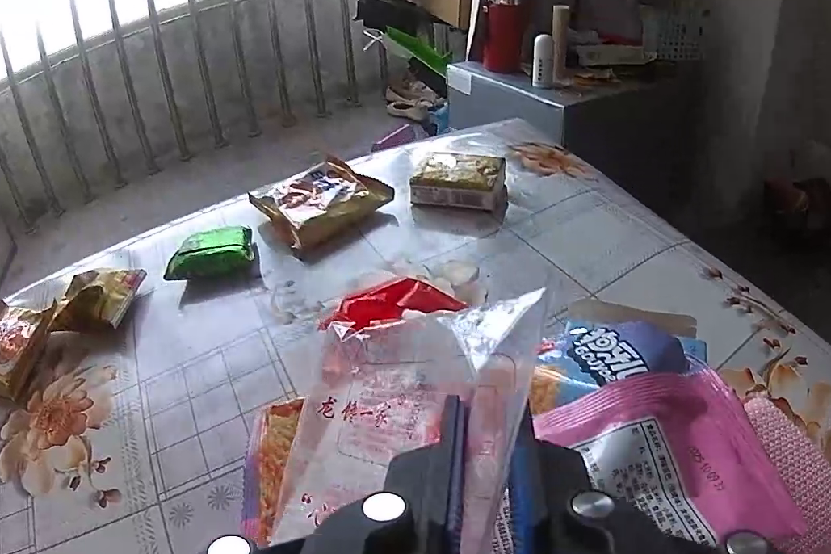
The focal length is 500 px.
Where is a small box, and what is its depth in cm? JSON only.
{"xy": [459, 182], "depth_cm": 39.4}
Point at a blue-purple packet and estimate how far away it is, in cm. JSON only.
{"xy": [607, 363], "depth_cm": 18.8}
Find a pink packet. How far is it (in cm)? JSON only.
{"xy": [664, 444], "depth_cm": 15.7}
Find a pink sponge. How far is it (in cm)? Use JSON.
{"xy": [801, 460], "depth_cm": 19.0}
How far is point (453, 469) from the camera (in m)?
0.092
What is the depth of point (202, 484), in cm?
21.9
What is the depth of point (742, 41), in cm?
101.1
